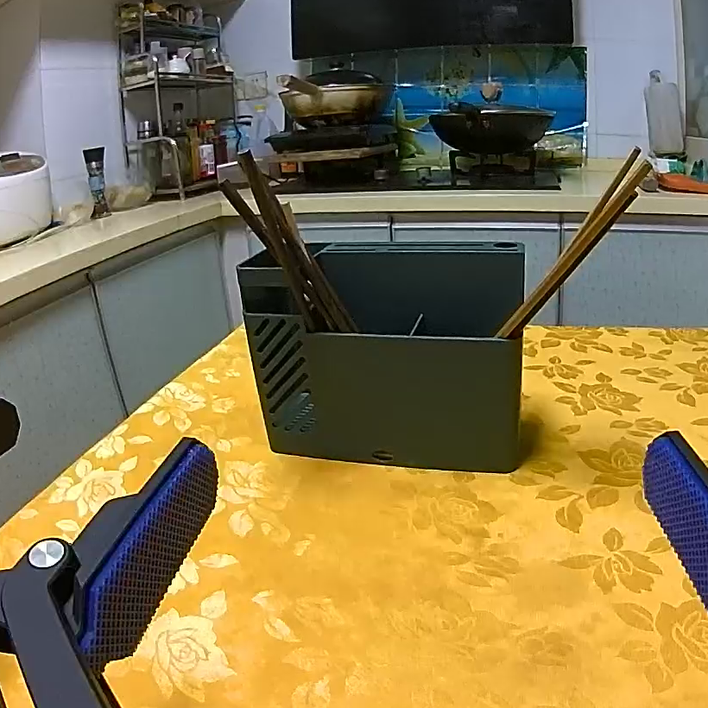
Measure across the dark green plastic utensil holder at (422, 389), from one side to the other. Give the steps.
True span ≈ 17.4 cm
Opposite edges: (381, 243), (381, 463)
Apparent span = 463 - 243 = 220 px
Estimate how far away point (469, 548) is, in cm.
31.6
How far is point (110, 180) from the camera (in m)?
1.278
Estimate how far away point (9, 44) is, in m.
0.970
